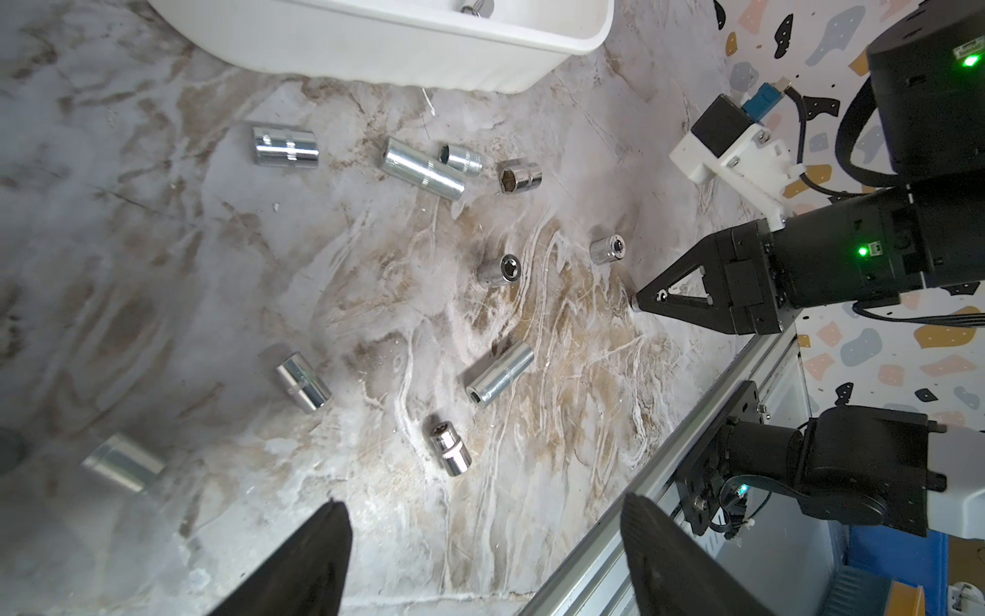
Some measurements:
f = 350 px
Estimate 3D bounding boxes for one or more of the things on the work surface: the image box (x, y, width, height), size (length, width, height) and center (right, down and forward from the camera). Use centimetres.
long silver socket: [253, 126, 66, 42]; [2.4, 1.4, 1.6]; [-9.5, -6.7, 16.0] cm
long silver socket: [380, 138, 85, 63]; [4.6, 1.4, 1.7]; [-4.1, -6.9, 19.8] cm
long silver socket: [476, 254, 46, 34]; [1.7, 1.6, 2.5]; [0.3, -2.0, 21.9] cm
long silver socket: [500, 159, 42, 35]; [2.5, 2.5, 1.6]; [1.7, -8.5, 24.1] cm

